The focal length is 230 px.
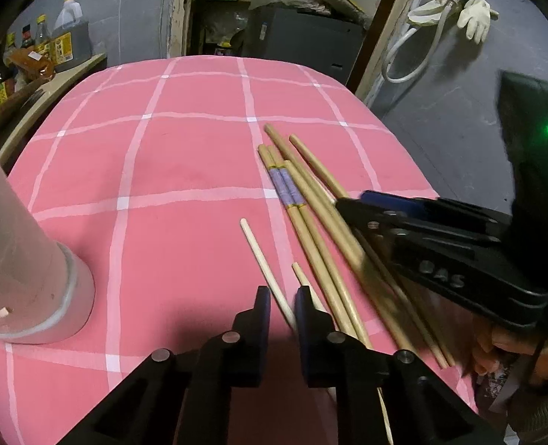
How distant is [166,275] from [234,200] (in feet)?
0.221

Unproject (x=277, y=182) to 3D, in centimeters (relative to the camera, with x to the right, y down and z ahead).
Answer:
(0.2, -3.0, 16.7)

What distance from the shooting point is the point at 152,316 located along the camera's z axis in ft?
0.336

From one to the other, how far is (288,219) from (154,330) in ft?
0.355

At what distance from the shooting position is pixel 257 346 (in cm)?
7.4

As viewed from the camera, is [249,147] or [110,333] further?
[249,147]

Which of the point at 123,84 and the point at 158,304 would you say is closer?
the point at 158,304

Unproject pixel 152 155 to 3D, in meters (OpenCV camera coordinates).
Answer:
(-0.097, -0.055, 0.160)

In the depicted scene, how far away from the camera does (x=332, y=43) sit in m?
0.868

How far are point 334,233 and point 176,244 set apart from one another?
0.101 metres

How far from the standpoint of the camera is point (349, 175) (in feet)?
0.645

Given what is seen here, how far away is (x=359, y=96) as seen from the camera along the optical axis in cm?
80.5

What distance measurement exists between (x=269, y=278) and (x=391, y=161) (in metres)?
0.196

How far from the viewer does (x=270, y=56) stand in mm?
878

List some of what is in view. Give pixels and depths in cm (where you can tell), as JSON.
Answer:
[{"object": "chopsticks", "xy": [333, 223], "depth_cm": 15.1}, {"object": "pale chopstick", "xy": [263, 262], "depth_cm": 13.3}, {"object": "white holder", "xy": [22, 267]}, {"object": "pink bench", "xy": [190, 222], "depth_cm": 13.8}, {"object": "pink cloth", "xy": [168, 245], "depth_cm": 12.8}]

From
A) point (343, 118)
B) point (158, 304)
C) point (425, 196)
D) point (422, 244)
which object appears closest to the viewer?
point (422, 244)

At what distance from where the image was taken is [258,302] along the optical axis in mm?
103

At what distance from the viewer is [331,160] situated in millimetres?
202
